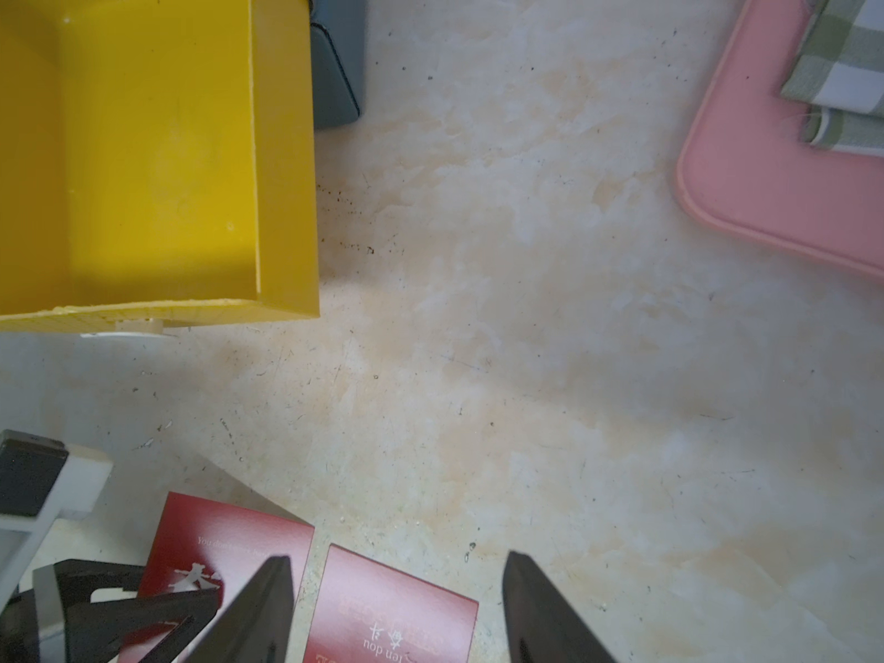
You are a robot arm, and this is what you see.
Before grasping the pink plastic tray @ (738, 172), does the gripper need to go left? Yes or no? no
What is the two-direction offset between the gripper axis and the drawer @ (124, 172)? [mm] left by 173 millimetres / up by 78 millimetres
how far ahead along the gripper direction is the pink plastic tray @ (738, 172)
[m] 0.170 metres
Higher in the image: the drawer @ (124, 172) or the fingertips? the drawer @ (124, 172)
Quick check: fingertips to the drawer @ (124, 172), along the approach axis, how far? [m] 0.187 metres
